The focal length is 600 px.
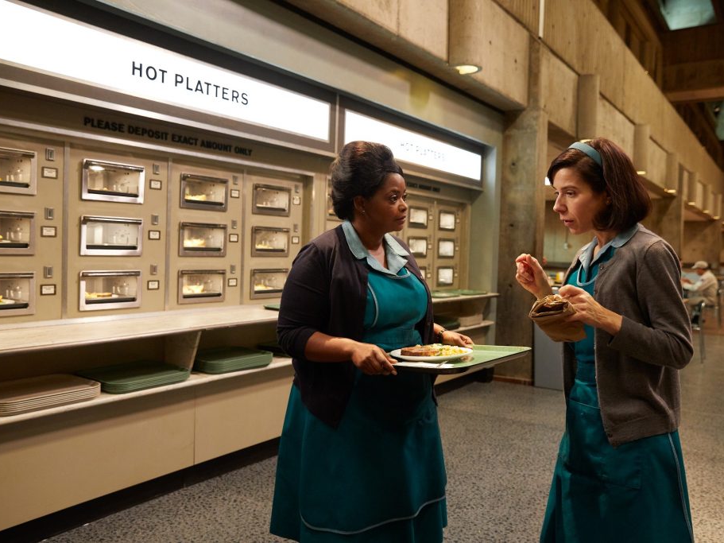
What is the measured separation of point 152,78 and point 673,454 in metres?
3.40

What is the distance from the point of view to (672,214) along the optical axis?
15.1 meters

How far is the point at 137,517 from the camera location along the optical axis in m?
3.44

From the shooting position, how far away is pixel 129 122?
12.6ft

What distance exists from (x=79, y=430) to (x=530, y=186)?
222 inches

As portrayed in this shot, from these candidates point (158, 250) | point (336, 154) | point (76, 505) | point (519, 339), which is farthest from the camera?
point (519, 339)

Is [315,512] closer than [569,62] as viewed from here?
Yes

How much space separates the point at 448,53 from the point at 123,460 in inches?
178

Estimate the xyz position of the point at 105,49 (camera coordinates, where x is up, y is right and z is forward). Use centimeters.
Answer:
(127, -146, 344)

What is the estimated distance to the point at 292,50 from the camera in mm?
4505

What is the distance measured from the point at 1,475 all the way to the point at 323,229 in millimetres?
3031

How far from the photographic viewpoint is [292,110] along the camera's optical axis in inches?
184

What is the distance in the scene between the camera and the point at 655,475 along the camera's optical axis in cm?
167

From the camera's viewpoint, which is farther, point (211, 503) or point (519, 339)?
point (519, 339)

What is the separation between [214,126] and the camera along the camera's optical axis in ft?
13.3

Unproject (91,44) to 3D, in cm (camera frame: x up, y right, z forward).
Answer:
(127, -151, 338)

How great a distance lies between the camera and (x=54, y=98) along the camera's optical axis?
336cm

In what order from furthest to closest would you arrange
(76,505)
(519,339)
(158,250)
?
(519,339) > (158,250) > (76,505)

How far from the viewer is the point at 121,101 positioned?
11.6 feet

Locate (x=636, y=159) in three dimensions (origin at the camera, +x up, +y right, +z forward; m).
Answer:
(2.11, 5.15, 11.18)

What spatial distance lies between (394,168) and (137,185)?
8.12ft

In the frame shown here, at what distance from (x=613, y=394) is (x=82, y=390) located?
265 cm
